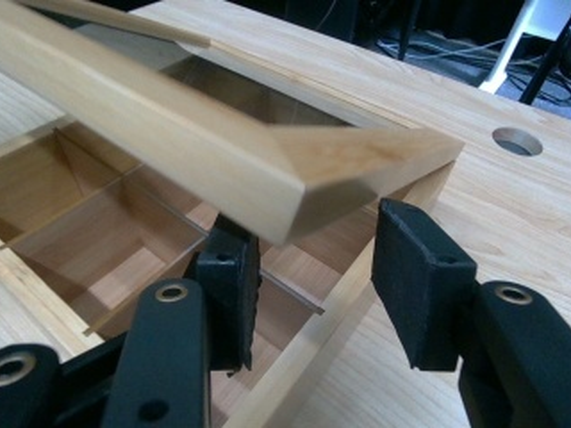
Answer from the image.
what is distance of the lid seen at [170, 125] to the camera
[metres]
I'd say 0.083m.
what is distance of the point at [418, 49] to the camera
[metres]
I'd say 1.917m.
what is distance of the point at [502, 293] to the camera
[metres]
I'd say 0.067m.
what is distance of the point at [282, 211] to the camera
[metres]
I'd say 0.074m.
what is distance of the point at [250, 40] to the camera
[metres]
I'd say 0.530m.
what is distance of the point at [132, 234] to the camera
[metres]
I'd say 0.256m.
